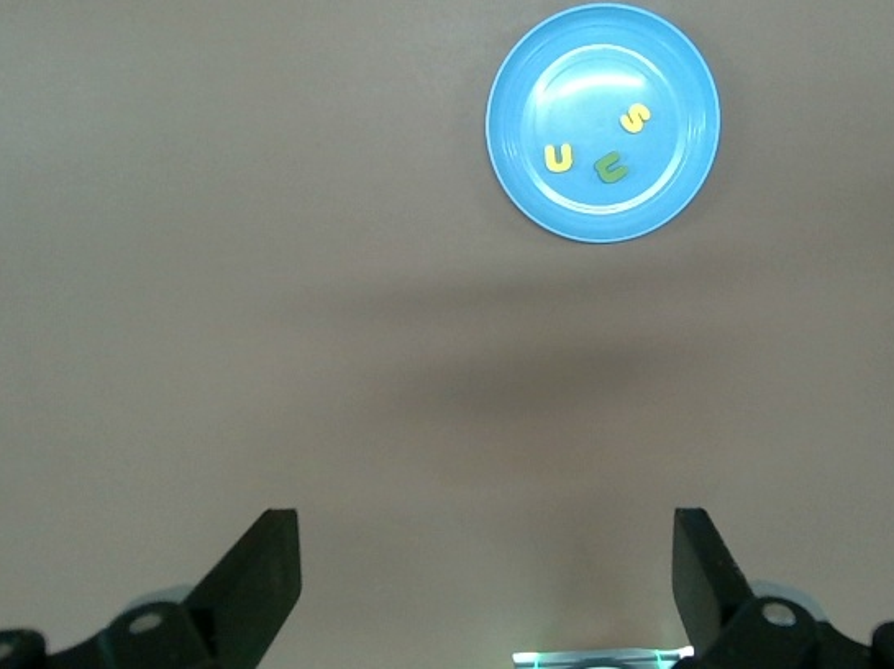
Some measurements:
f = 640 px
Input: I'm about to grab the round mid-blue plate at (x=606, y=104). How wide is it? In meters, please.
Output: about 0.197 m
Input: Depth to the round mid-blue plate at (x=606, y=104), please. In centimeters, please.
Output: about 55.0 cm
